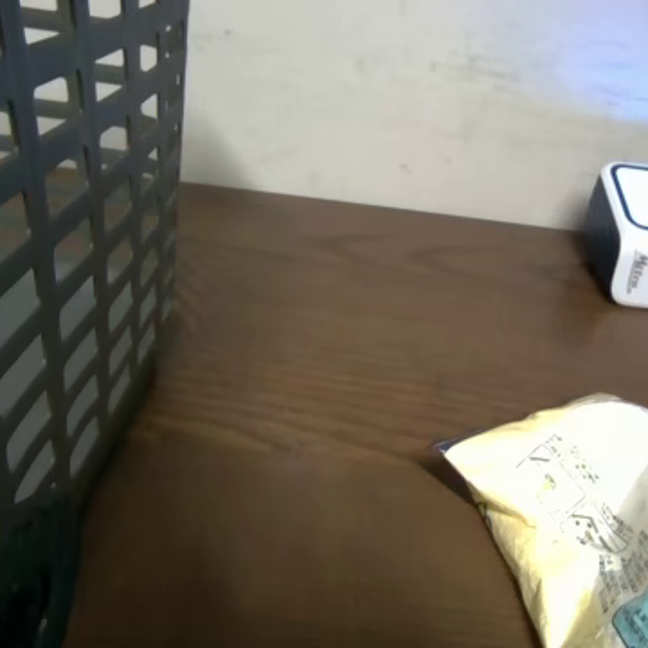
How far would my fingertips travel in a straight line to get to the white printed packet? Round it. About 8 in.
